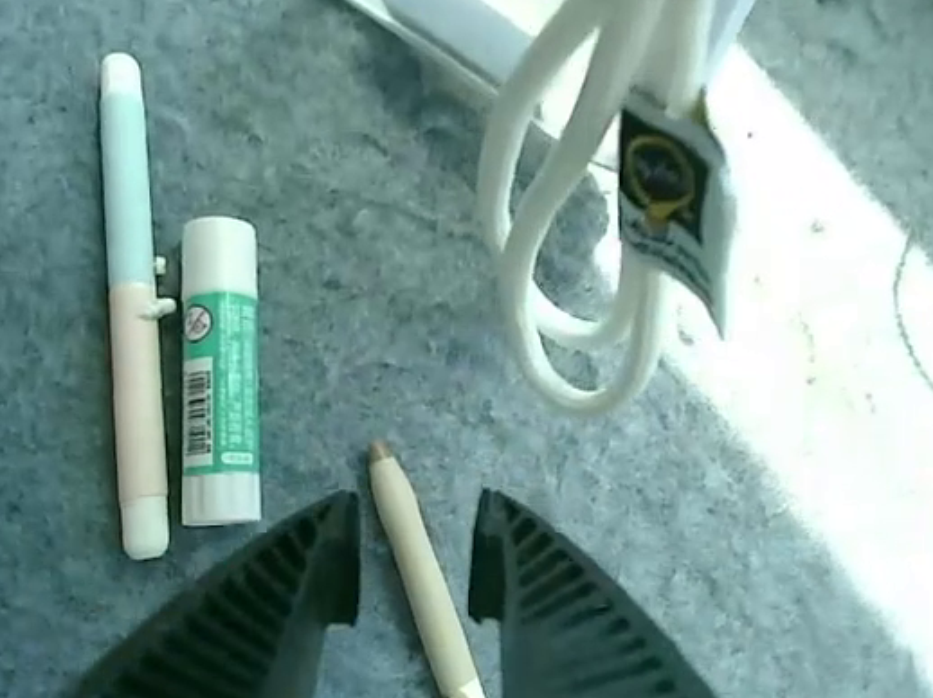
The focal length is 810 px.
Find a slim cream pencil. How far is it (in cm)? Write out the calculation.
Pixel: (433, 619)
Edge pixels: (414, 625), (455, 611)
Size in the image = √((455 - 414)² + (625 - 611)²) = 43 px
Actual size ≈ 1.1 cm
Distance from the camera = focal length · actual size / size in the image = 810 · 1.1 / 43 = 20.7 cm
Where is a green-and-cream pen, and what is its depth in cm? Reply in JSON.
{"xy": [135, 288], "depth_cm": 21.3}
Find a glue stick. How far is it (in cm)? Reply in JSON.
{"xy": [220, 369], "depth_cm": 20.4}
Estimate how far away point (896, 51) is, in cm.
29.5
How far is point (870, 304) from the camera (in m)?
0.27
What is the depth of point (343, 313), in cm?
23.2
